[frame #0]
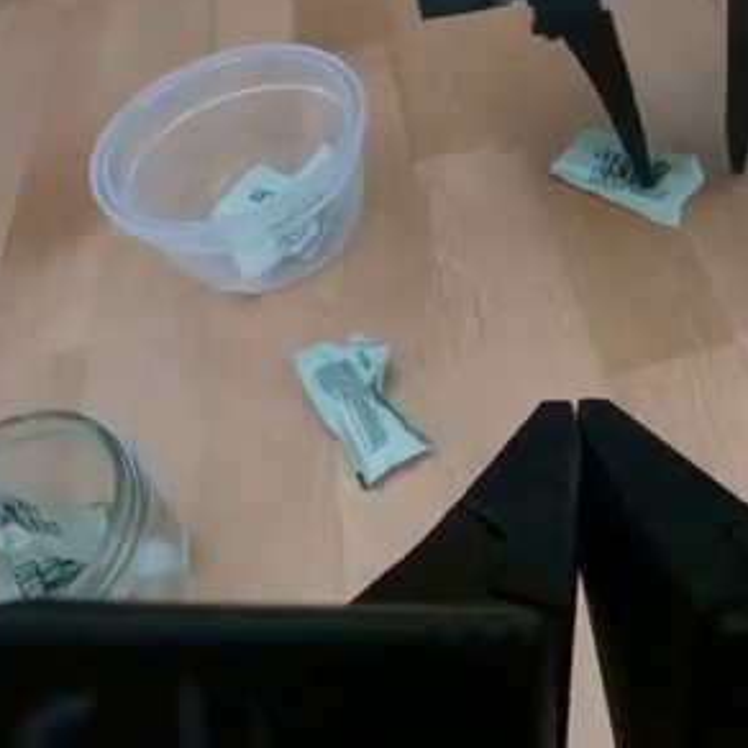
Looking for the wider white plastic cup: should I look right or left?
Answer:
Left.
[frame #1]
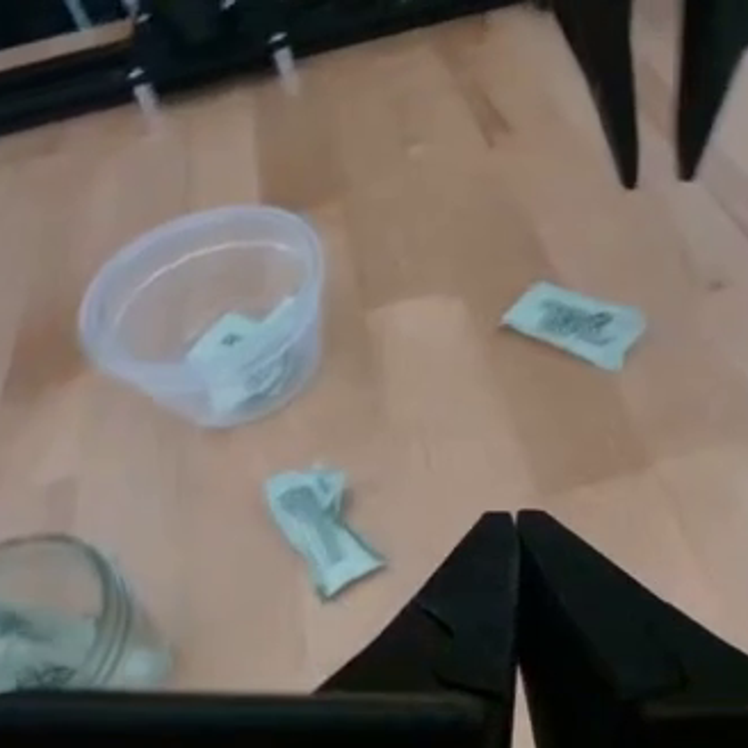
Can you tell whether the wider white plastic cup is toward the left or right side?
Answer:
Left.
